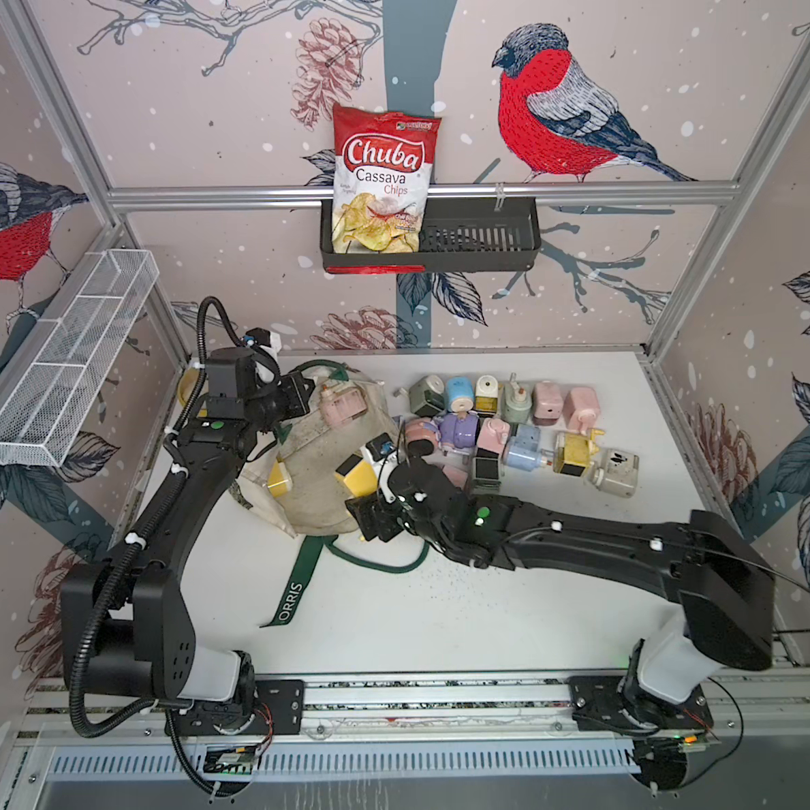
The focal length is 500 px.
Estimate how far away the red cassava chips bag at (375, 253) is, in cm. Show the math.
Opposite edges: (332, 253), (418, 253)
Actual size: about 15.8 cm
Size in pixels = 418 - 332 = 86 px
Depth = focal length * actual size / size in pixels = 500 * 15.8 / 86 = 91.9 cm
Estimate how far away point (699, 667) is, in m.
0.54
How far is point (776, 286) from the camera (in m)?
0.87
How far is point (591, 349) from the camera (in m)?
1.27
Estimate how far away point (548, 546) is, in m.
0.53
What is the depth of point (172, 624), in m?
0.43
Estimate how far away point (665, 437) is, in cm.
107.2
